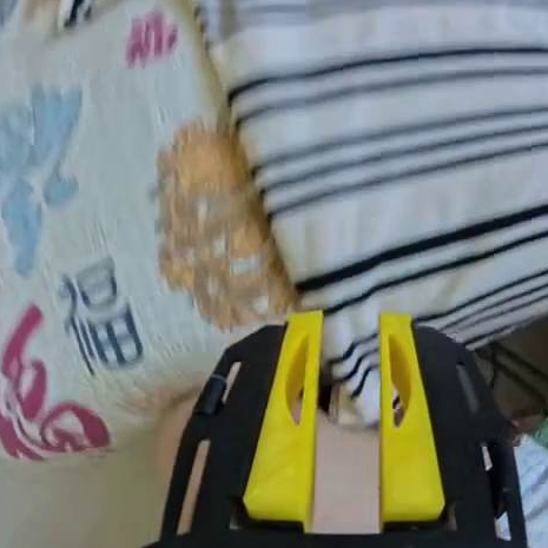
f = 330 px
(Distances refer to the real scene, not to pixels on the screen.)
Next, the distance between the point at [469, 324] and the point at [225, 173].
256 millimetres

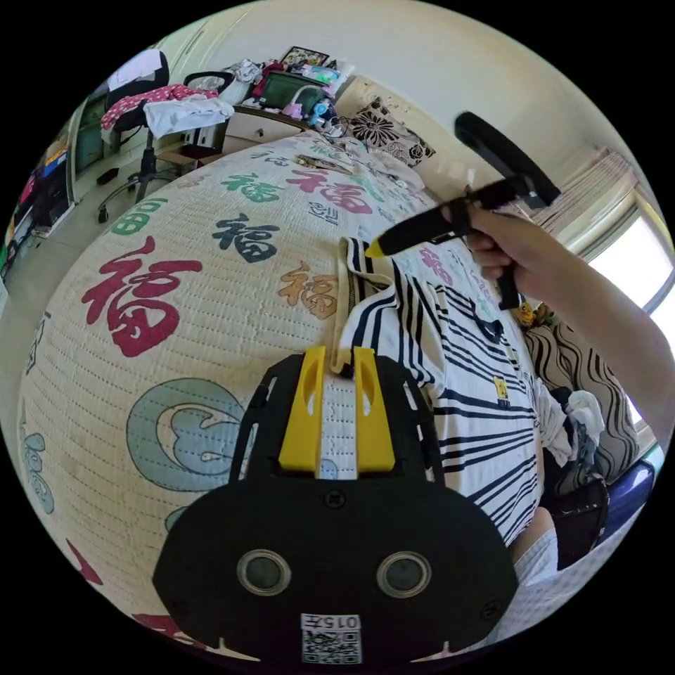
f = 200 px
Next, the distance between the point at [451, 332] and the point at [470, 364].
77 millimetres

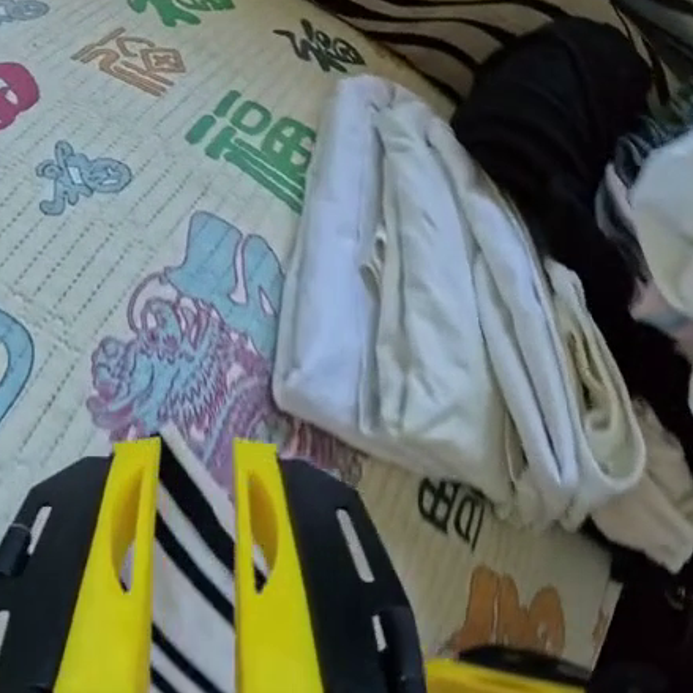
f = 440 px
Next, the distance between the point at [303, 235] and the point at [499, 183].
149 millimetres

